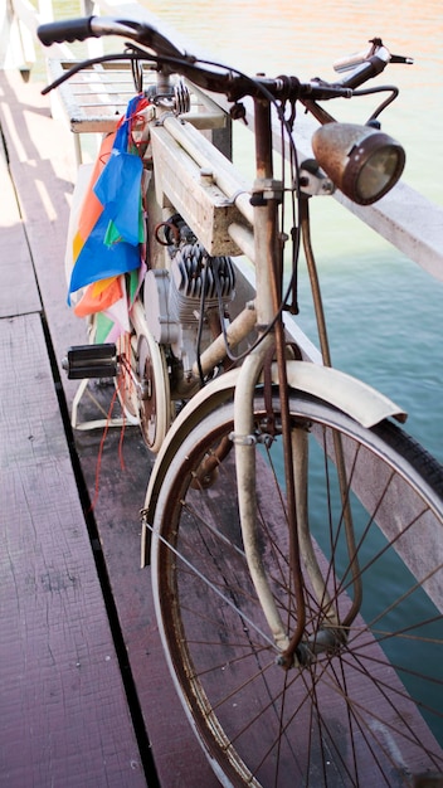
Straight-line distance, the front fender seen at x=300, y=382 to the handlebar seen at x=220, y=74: 0.4 m.
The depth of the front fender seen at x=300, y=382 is 1.8 m.
